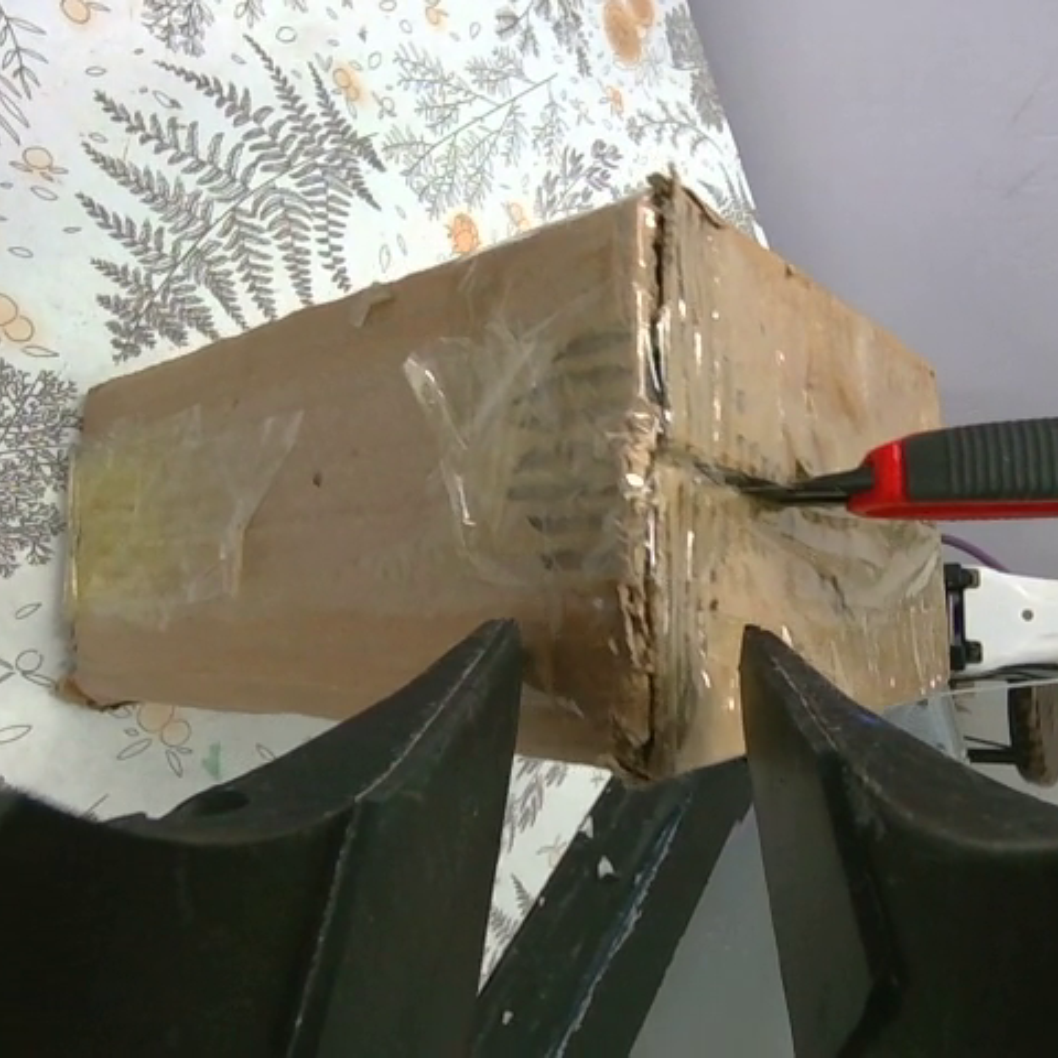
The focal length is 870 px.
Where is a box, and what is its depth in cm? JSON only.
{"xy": [457, 446], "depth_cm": 15.7}
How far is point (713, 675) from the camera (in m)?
0.152
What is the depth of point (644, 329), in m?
0.145
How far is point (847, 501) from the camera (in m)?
0.179
